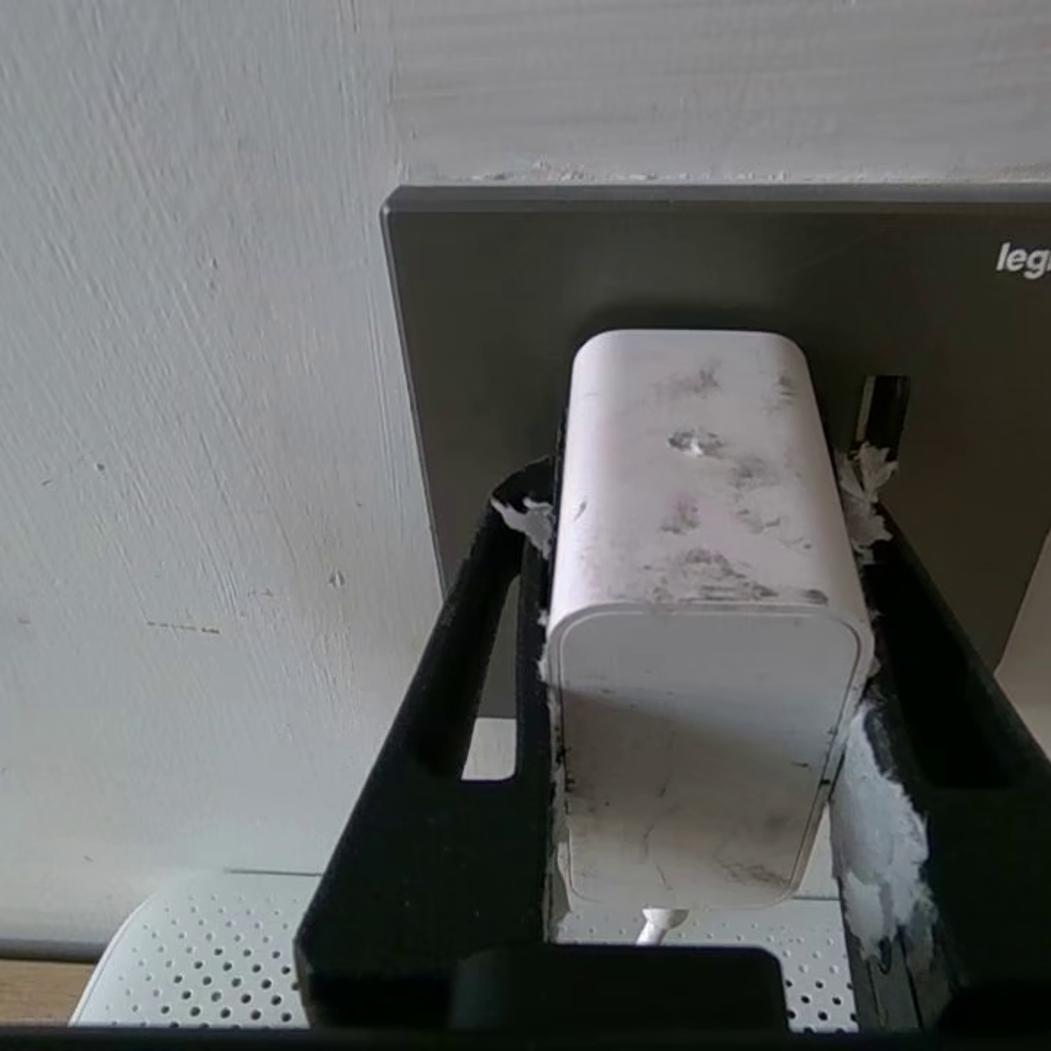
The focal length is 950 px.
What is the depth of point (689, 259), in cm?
10.8
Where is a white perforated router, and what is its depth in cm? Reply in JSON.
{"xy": [708, 644], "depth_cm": 8.7}
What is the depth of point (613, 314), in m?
0.113
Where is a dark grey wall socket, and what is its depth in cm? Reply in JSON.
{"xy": [917, 282], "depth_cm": 10.8}
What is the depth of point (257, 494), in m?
0.143
